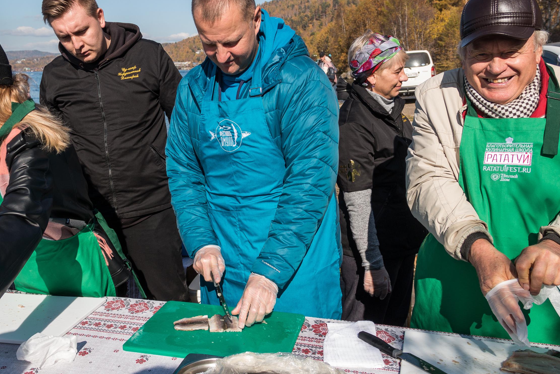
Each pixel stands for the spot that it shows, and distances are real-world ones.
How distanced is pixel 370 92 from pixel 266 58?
1.18 metres

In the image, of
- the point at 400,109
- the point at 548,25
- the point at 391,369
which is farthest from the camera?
the point at 548,25

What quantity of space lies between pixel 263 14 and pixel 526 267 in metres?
1.36

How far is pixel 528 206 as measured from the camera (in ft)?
5.85

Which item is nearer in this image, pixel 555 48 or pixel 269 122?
pixel 269 122

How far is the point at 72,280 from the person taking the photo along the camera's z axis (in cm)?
207

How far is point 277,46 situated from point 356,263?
1.55 m

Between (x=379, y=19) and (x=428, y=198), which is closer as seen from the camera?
(x=428, y=198)

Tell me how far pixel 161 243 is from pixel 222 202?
151 centimetres

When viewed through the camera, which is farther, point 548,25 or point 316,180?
point 548,25

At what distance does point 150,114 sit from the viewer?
10.7 ft

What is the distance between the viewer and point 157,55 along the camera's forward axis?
3317 millimetres

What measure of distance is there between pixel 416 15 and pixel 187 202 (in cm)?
5744

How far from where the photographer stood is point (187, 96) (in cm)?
211

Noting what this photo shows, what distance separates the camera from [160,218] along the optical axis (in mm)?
3378

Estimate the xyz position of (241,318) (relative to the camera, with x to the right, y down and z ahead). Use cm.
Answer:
(-13, 44, 165)

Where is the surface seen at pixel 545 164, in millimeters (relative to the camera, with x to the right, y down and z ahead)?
(913, -80, 1725)

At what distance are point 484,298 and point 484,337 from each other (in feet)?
0.93

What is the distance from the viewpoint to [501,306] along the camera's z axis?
1.46 metres

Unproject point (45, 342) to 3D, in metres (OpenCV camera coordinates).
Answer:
(-0.75, 0.50, 1.52)

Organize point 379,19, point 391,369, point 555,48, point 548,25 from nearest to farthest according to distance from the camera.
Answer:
point 391,369 → point 555,48 → point 548,25 → point 379,19

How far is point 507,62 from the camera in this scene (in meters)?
1.68

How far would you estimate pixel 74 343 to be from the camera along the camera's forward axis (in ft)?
5.07
